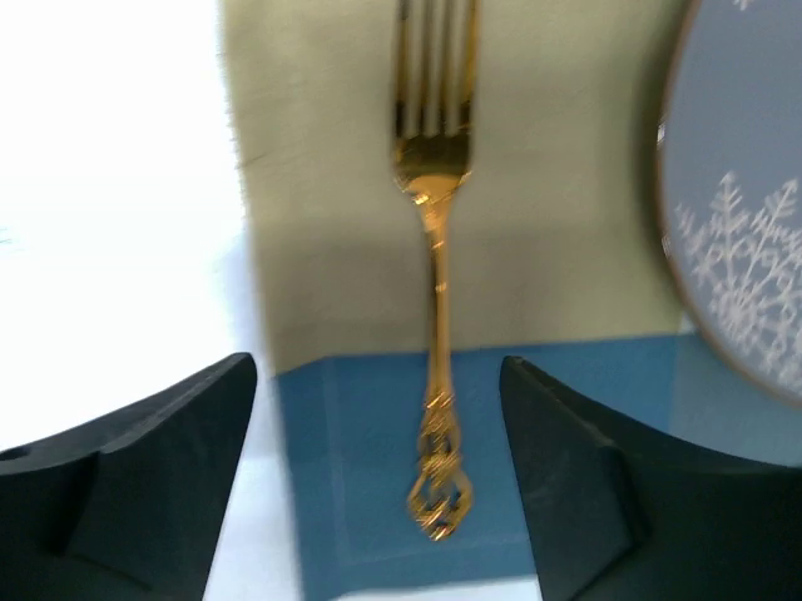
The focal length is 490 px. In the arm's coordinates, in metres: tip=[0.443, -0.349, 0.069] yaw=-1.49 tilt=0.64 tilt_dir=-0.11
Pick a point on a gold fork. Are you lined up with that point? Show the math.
Gold fork: at (432, 163)
Going straight down, the gripper lands at: (370, 336)
Error right in the image ~ 0.020 m
Error up in the image ~ 0.060 m
Image right, in the arm's axes = (cos(yaw), sin(yaw)) = (cos(-1.49), sin(-1.49)) = (0.081, -0.997)
Image up, in the arm's axes = (-sin(yaw), cos(yaw)) = (0.997, 0.081)
Move = error right * image right + error up * image up = 0.020 * (0.081, -0.997) + 0.060 * (0.997, 0.081) = (0.061, -0.015) m
New position = tip + move = (0.443, -0.349) + (0.061, -0.015) = (0.504, -0.364) m
Length of the move = sqrt(0.061**2 + (-0.015)**2) = 0.063 m
Lined up (within 0.02 m)? 0.063 >= 0.02, so no
